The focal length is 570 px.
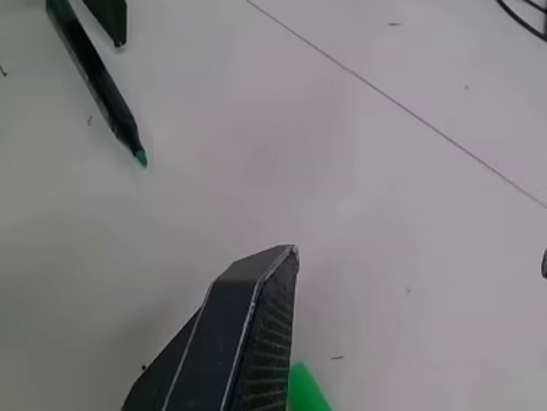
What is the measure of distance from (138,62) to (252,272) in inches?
8.41

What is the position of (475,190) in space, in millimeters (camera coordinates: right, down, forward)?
(114, -9, 312)

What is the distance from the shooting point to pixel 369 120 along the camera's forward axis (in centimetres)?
31.6

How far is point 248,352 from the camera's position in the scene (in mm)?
67

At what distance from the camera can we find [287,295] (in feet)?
0.30

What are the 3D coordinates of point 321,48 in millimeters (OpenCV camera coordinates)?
(30, -93, 343)

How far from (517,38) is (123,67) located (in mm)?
352

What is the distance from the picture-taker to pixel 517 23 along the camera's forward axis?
1.617ft

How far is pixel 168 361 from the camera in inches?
2.64

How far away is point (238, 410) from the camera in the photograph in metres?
0.06

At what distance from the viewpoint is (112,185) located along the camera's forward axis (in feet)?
0.76

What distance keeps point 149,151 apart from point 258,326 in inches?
7.35

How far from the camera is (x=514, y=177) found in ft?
1.09

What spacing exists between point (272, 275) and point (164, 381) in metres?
0.02

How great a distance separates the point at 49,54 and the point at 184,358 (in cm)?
22.6

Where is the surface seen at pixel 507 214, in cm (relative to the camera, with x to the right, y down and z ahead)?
(13.2, 0.5, 30.9)

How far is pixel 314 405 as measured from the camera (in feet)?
0.60
